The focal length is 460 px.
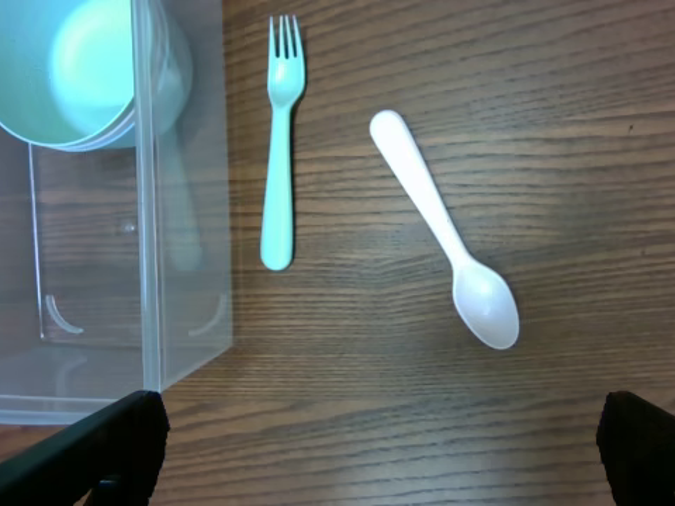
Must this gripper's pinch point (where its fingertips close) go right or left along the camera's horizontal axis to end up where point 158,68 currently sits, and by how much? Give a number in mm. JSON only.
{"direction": "left", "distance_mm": 93}

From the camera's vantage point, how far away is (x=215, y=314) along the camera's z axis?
302 mm

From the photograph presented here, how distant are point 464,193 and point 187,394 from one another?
23.5 cm

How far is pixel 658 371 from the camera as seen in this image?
9.66 inches

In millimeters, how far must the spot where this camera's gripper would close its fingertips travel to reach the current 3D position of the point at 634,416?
49

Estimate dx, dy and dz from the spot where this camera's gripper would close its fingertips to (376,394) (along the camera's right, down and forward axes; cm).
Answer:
(1.7, 5.6, 19.8)

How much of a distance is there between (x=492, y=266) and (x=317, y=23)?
0.628 feet

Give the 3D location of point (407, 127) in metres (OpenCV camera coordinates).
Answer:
(0.044, -0.078, 0.281)

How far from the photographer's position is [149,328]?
22.0 centimetres

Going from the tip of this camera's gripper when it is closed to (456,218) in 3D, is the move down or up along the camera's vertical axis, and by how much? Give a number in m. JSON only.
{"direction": "up", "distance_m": 0.056}

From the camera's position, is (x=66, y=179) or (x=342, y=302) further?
(x=66, y=179)

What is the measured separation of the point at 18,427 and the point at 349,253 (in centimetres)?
30.0

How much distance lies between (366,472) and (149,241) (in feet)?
0.65

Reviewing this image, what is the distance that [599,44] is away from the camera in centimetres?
24.9

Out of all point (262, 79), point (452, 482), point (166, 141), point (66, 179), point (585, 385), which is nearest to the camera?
point (166, 141)

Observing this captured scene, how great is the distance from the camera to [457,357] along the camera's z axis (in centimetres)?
27.7

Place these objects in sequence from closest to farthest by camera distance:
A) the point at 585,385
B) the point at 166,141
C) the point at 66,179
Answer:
1. the point at 166,141
2. the point at 585,385
3. the point at 66,179

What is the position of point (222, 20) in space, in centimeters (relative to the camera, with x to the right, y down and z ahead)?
(-7.7, -15.7, 31.4)

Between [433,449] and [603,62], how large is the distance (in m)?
0.25

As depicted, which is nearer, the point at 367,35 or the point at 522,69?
the point at 522,69

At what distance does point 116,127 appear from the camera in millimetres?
266

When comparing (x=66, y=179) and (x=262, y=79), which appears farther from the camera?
(x=66, y=179)

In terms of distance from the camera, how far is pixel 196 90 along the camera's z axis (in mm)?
308

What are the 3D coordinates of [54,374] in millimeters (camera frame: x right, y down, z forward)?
(-176, 76, 298)

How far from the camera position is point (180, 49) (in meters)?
0.29

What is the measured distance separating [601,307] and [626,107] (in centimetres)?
11.6

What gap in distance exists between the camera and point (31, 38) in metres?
0.31
